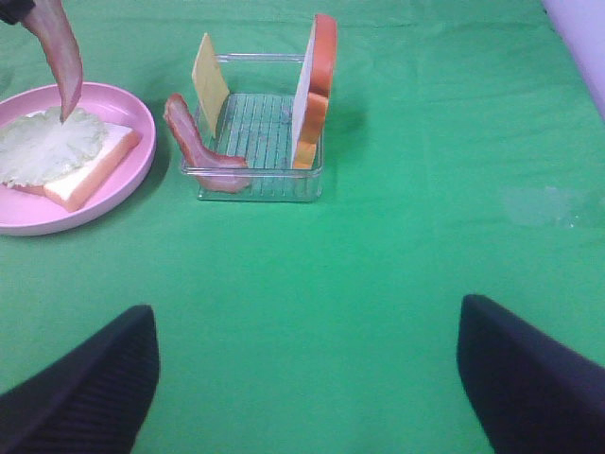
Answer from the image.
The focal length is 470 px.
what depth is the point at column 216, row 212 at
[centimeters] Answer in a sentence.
Looking through the camera, the point at column 216, row 212 is about 46 cm away.
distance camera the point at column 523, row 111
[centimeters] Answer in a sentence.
The point at column 523, row 111 appears at a camera distance of 55 cm.
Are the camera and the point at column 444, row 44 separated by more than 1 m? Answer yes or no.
no
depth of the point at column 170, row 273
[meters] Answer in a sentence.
The point at column 170, row 273 has a depth from the camera of 0.41 m.
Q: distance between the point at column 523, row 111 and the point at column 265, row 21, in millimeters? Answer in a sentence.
The distance from the point at column 523, row 111 to the point at column 265, row 21 is 367 mm.
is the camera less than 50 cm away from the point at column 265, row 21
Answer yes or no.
no
